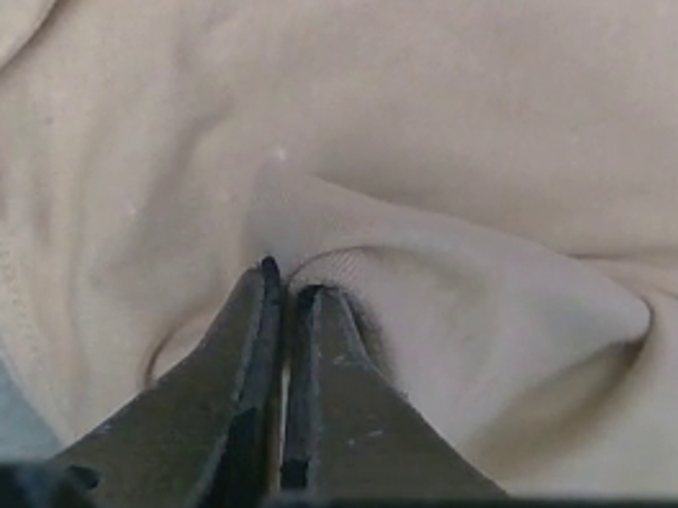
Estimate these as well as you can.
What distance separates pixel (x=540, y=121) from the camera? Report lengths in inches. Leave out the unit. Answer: 8.9
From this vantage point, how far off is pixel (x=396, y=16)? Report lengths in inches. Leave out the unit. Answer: 8.5
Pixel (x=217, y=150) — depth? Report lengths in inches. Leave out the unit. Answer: 8.6
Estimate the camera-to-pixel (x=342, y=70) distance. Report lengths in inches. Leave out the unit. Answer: 8.6
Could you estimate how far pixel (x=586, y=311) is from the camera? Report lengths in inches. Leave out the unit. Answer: 8.5
